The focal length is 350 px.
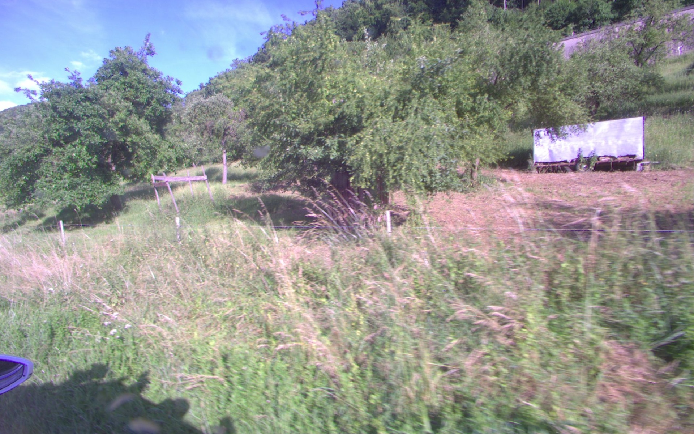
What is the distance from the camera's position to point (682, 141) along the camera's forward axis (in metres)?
20.0

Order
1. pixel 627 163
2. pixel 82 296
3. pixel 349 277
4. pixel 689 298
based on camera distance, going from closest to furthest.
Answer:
pixel 689 298
pixel 349 277
pixel 82 296
pixel 627 163

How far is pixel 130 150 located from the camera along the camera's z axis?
1940 centimetres

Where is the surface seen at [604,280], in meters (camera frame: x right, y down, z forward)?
(2.56, 0.55, 3.54)

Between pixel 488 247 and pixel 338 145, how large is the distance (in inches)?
166

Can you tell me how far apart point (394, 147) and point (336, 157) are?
2.24m

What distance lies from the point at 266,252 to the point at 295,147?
4.79 metres

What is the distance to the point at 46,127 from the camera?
15.0 m

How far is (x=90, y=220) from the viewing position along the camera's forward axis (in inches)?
731

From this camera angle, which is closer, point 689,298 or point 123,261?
point 689,298

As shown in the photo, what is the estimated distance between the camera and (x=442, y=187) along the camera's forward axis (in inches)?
359

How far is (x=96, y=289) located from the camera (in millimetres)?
5797

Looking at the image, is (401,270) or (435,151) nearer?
(401,270)

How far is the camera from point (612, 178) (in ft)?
52.9

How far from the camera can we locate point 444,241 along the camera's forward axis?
28.4 ft

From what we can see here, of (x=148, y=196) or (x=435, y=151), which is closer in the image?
(x=435, y=151)

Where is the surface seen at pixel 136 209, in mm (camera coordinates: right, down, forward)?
(-10908, -700, 18351)

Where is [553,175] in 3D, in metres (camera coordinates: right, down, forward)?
(10.66, -2.40, 18.39)

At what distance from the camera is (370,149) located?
697 cm

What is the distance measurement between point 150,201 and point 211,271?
16.3 meters

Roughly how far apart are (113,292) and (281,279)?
2.71 metres

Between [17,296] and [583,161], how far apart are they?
22.3 m

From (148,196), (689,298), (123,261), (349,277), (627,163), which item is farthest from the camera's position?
(148,196)
